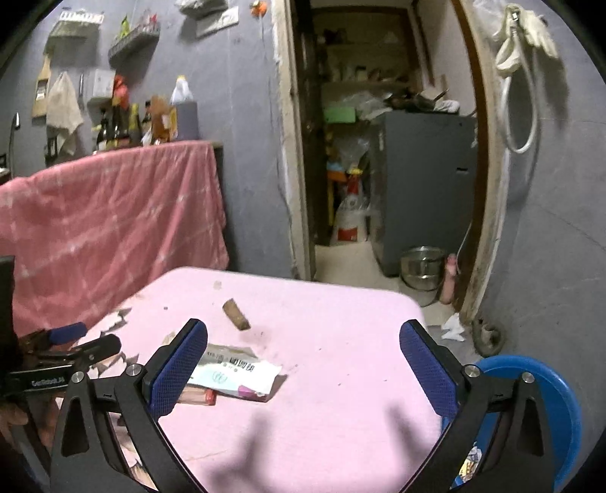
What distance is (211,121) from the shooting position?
0.658 meters

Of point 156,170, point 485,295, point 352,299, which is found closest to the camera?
point 352,299

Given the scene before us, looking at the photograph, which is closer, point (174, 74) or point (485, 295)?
point (174, 74)

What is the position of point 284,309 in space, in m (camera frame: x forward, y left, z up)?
(0.300, 0.022, -0.074)

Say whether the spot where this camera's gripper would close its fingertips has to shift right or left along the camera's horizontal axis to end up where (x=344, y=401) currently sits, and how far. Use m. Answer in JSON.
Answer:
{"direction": "right", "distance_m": 0.036}

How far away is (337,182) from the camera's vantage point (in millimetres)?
1538

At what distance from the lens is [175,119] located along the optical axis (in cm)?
51.8

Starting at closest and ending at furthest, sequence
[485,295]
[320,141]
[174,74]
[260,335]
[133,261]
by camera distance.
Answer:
[260,335] → [133,261] → [174,74] → [485,295] → [320,141]

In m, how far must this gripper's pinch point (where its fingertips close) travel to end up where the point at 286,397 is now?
0.104

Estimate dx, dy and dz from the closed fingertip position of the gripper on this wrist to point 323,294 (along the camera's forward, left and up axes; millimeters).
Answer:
(193, -30, -22)

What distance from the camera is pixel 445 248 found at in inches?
41.02

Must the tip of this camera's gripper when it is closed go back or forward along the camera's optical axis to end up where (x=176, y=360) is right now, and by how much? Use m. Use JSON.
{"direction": "back", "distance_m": 0.056}

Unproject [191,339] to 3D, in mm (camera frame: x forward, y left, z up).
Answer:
(88, 47, -37)

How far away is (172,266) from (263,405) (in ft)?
1.389

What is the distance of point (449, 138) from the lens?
834 mm

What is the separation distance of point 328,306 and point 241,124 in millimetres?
643

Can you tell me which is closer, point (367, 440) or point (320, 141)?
point (367, 440)

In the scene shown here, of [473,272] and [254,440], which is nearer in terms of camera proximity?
[254,440]

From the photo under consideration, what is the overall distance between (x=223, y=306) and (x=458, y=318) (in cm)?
96.8

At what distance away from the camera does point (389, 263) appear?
3.780 ft

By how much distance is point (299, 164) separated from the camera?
27.86 inches

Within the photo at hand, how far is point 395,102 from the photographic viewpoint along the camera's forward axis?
40.34 inches

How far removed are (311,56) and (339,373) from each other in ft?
5.550

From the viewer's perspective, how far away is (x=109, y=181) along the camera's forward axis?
30.2 centimetres

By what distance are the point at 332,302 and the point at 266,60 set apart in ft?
2.411

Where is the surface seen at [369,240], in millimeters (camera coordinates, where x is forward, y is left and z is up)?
(1662, -499, 90)

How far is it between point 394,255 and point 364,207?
583 millimetres
